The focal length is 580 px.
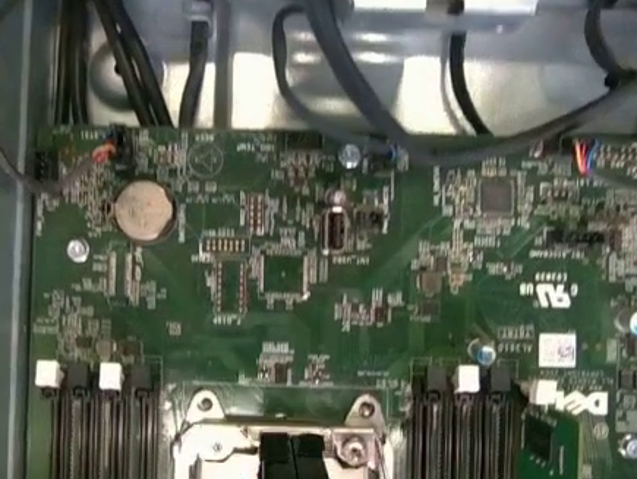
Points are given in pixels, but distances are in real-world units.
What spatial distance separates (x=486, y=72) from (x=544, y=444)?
132mm

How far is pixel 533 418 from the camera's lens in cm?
19.4

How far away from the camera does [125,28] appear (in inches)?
8.07

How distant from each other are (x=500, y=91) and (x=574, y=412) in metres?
0.12

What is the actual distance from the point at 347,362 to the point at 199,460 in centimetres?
6.0

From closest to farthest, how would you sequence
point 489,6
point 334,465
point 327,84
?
point 489,6, point 334,465, point 327,84

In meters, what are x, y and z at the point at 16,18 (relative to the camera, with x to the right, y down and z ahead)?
(-0.099, -0.073, 0.180)

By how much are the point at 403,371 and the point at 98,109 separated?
147mm

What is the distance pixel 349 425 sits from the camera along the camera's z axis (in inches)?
7.94

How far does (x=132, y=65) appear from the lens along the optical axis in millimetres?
207

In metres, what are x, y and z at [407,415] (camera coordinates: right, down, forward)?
(0.030, 0.061, 0.205)

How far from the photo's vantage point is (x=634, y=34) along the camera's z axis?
0.23m

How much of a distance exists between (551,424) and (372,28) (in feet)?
0.43

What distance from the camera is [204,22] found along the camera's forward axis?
214mm

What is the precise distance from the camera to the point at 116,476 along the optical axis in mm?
194

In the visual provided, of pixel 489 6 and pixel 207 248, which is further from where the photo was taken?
pixel 207 248

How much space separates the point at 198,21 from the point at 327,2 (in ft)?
0.32

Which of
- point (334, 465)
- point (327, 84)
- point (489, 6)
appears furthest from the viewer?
point (327, 84)

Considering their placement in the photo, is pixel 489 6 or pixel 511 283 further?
pixel 511 283

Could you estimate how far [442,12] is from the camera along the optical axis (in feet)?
0.42

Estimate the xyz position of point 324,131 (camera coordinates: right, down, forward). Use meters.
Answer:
(0.002, -0.038, 0.205)

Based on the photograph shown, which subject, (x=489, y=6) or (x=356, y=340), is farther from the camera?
(x=356, y=340)

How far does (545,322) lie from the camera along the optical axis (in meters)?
0.21
